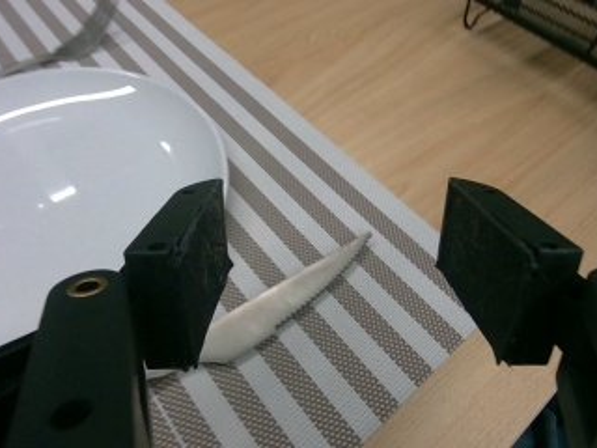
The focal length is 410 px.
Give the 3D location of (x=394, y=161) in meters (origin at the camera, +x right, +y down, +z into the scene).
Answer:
(0.061, -0.040, 0.256)

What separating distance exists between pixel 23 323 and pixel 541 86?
0.366m

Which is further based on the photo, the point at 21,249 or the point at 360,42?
the point at 360,42

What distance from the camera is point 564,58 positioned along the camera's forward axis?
32.1 cm

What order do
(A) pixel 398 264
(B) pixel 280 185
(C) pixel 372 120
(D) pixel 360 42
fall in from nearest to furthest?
(A) pixel 398 264
(B) pixel 280 185
(C) pixel 372 120
(D) pixel 360 42

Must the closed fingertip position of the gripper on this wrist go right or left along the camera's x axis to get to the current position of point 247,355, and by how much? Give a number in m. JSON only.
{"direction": "left", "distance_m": 0.032}

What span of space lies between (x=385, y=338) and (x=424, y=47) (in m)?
0.248

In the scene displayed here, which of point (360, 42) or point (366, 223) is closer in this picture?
point (366, 223)

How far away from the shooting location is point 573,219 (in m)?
0.233

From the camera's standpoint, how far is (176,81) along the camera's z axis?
0.970ft

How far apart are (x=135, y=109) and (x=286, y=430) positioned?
21.2 cm

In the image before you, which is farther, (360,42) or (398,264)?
(360,42)

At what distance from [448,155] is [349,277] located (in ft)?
0.369

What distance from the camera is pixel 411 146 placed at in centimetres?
26.3

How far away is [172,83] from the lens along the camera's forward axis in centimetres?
29.4

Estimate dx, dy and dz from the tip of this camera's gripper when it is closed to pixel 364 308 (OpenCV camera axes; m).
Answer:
(0.025, 0.047, 0.093)

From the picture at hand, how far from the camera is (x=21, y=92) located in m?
0.265

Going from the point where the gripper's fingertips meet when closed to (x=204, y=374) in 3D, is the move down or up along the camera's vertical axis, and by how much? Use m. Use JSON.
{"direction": "down", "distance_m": 0.072}

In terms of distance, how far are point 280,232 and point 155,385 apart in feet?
0.316

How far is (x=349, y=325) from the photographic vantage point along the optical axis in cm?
19.5

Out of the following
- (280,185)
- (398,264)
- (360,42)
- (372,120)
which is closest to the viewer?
(398,264)

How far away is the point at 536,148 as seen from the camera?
26.4cm

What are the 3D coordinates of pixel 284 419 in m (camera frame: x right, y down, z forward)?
(-0.006, 0.083, 0.173)

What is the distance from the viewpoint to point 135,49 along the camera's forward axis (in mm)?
316

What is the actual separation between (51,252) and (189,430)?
0.118m

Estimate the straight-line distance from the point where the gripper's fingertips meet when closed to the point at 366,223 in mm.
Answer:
125

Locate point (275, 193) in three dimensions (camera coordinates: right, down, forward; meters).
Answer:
(-0.013, -0.018, 0.240)
